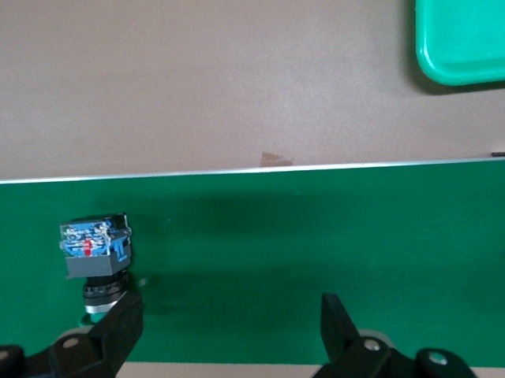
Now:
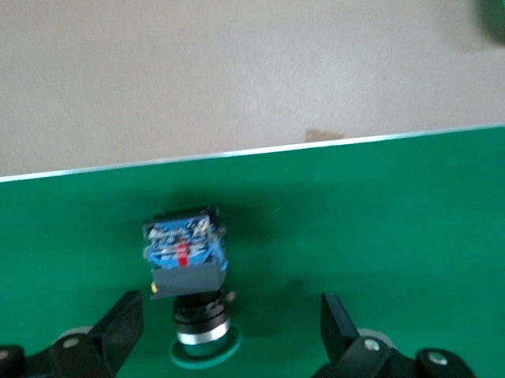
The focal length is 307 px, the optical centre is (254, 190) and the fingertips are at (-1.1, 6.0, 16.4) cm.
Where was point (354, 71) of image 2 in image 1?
[303, 107]
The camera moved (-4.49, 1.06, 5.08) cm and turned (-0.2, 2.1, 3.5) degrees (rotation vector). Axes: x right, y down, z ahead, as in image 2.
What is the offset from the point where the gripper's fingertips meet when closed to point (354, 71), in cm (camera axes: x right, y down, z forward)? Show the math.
Same point in image 1: (303, 107)
Lens distortion: small
With the camera's turn undone = (303, 107) rotated by (0.2, -2.1, -3.5) degrees = (286, 104)
Shift in x = 286 - 354 = -68 px
Pixels from centre = 286 - 254 = 32 px
Depth = (focal length * move right - pixels from centre * move ahead) / shift = (307 * (-4.49) - 32 * 5.08) / (-68) = (-1378.43 - 162.56) / (-68) = -1540.99 / (-68) = 22.7 cm
Right of the camera = (x - centre x) * depth / focal length = (354 - 254) * 22.7 / 307 = 7.4 cm
Down from the camera = (y - centre y) * depth / focal length = (71 - 190) * 22.7 / 307 = -8.8 cm
Offset = (right, down, depth) - fingertips = (7.4, -8.8, 22.7) - (-1.1, 6.0, 16.4) = (8.5, -14.8, 6.3) cm
Is that point where the fingertips would close? no
